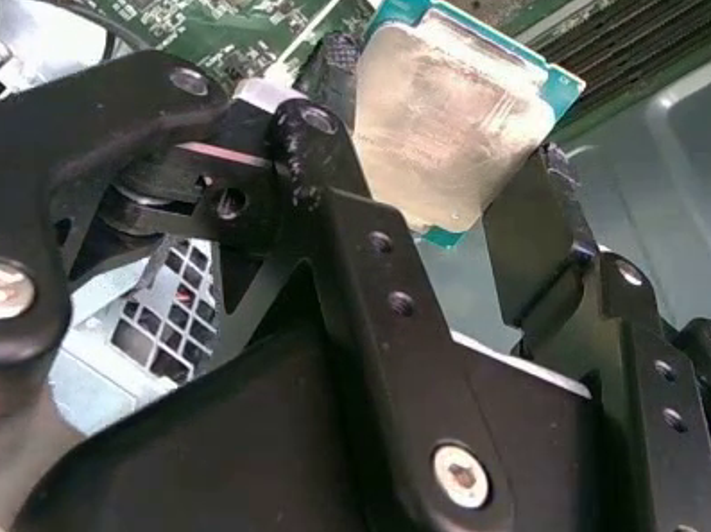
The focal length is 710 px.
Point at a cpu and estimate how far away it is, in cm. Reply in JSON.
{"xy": [455, 101], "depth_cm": 14.2}
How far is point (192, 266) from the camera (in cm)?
35.8
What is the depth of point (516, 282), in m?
0.136
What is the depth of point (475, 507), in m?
0.060
